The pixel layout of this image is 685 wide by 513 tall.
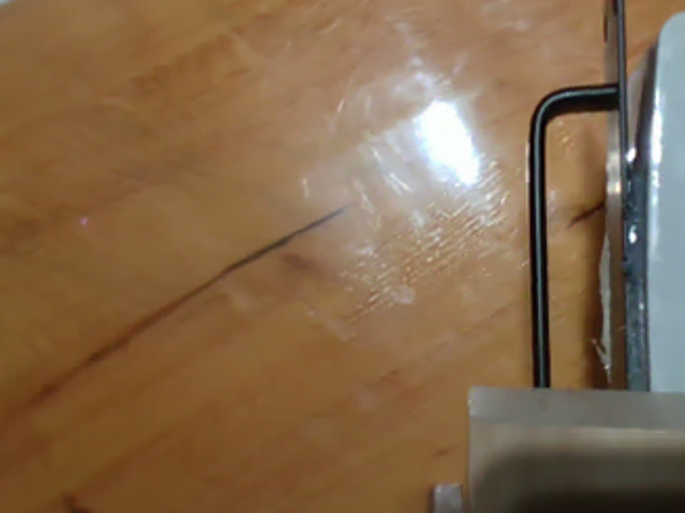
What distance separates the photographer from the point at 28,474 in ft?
1.558

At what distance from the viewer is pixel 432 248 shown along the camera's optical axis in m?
0.463

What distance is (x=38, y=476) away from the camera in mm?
474

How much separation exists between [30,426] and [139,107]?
0.164m

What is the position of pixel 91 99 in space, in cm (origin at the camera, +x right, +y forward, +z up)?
(-12.2, 48.1, 7.7)

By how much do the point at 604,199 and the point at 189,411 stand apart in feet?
0.747

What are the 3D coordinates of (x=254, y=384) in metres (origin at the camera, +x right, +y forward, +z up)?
(-0.043, 0.468, -0.063)

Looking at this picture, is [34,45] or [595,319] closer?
[595,319]

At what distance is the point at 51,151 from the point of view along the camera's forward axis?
0.482 metres

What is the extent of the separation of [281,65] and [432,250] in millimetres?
117

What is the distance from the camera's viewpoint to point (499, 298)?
0.459 meters

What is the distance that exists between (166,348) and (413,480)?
5.39 inches

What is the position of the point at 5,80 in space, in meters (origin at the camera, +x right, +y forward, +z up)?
(-0.163, 0.485, 0.086)

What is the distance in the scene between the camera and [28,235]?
481 mm

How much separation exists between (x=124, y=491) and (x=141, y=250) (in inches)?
4.62

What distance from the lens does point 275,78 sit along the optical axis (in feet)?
1.553

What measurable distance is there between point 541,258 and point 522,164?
0.048 metres

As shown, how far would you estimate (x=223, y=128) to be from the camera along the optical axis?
47.5cm

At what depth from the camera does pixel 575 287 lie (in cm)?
45.5
